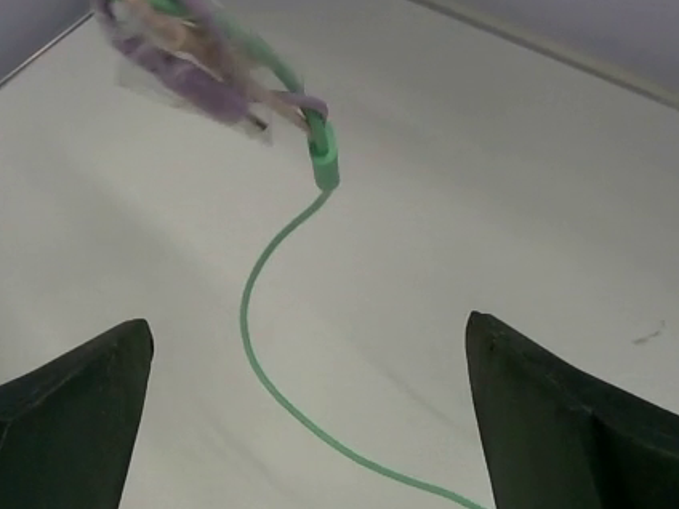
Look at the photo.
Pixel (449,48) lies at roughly 58 cm from the camera.
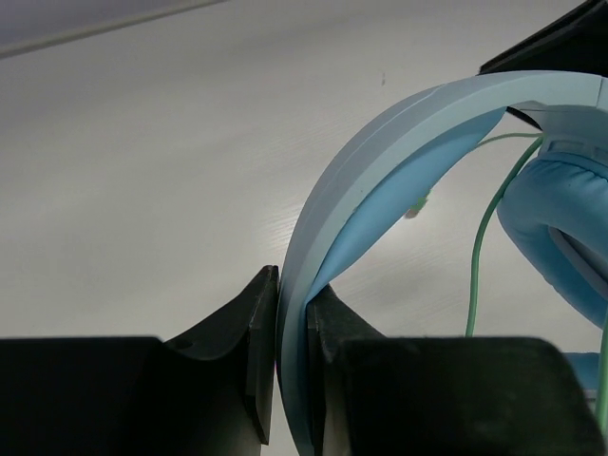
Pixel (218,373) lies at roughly 5 cm from the camera.
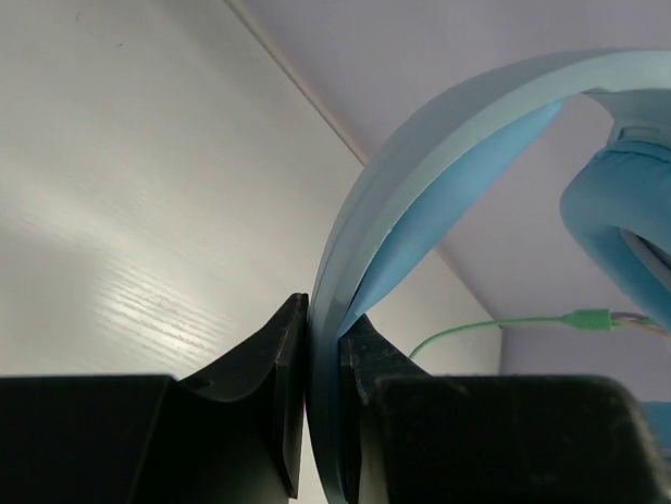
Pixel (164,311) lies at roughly 33 cm from the camera.
